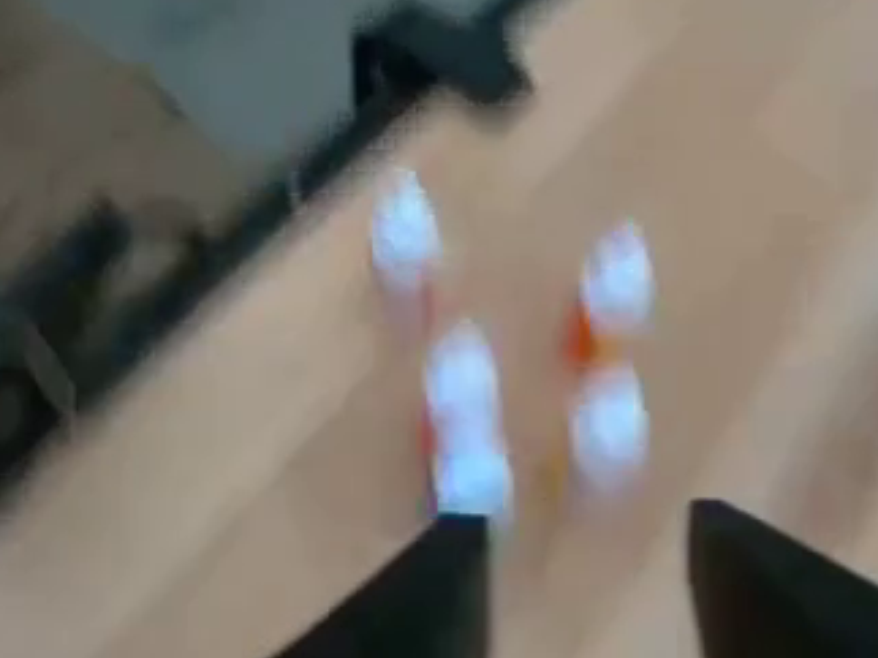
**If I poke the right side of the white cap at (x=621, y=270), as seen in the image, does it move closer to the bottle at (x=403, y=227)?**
Yes.

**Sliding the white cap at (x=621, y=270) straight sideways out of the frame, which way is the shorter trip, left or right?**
Right.

